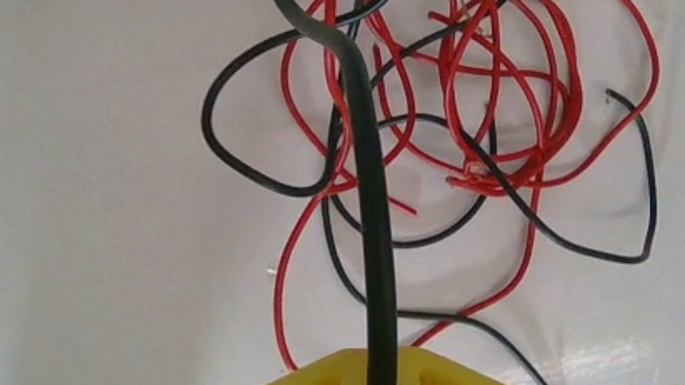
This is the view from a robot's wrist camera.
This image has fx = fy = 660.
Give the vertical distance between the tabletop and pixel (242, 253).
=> 0.000 m
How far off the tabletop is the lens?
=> 0.290 m
